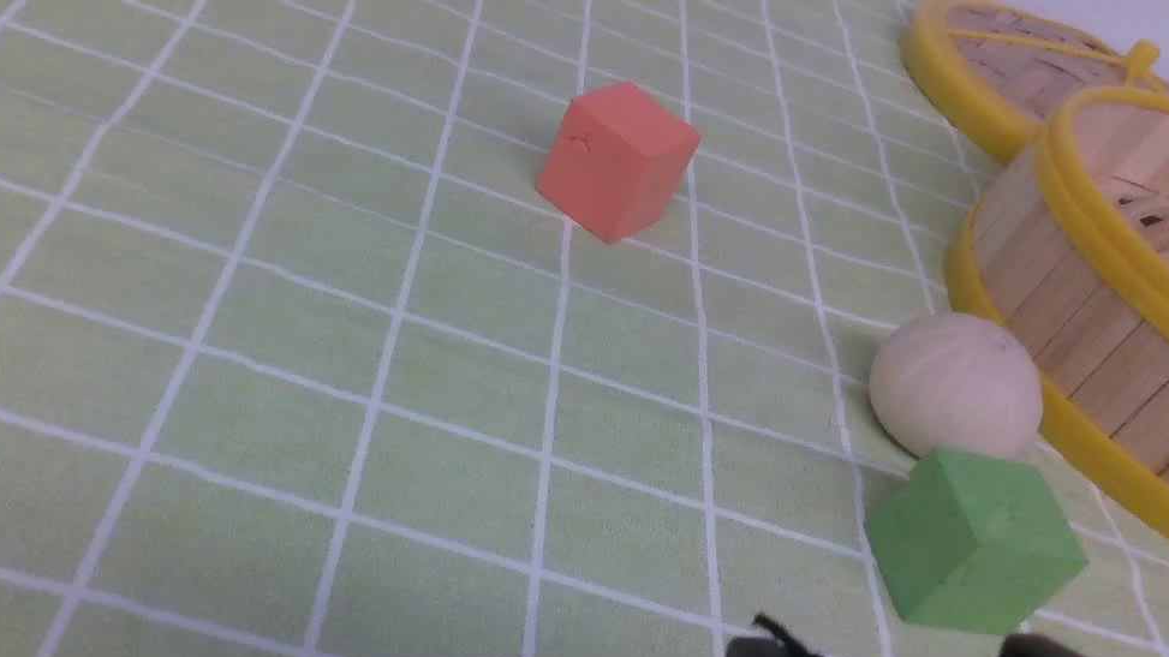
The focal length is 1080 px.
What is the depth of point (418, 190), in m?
0.353
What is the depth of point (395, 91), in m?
0.390
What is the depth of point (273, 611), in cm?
23.1
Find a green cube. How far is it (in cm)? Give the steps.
Position in the image: (977, 550)
Edge pixels: (895, 606), (1043, 479)
Apparent size = sqrt((1043 - 895)^2 + (606 - 479)^2) = 195 px
Actual size: about 5.2 cm
Distance from the camera = focal length * actual size / apparent size = 1080 * 5.2 / 195 = 28.8 cm
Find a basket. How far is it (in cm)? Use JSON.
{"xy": [1095, 248], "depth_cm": 35.3}
